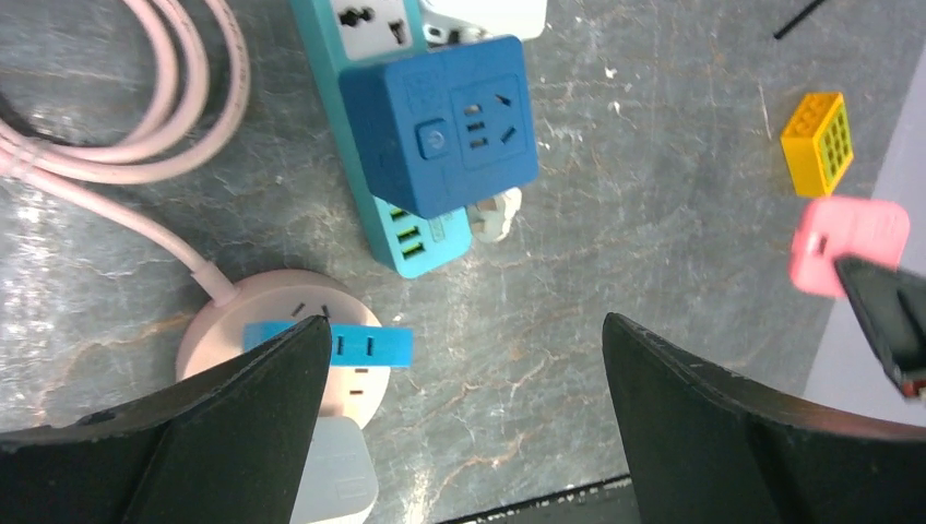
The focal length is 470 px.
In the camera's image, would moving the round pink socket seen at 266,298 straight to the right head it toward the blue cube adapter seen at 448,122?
yes
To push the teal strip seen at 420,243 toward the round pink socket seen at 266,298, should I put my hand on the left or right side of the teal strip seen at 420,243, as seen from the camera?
right
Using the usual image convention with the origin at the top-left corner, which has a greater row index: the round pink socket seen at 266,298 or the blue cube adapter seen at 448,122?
the round pink socket
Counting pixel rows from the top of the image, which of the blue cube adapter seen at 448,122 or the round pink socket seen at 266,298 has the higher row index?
the round pink socket
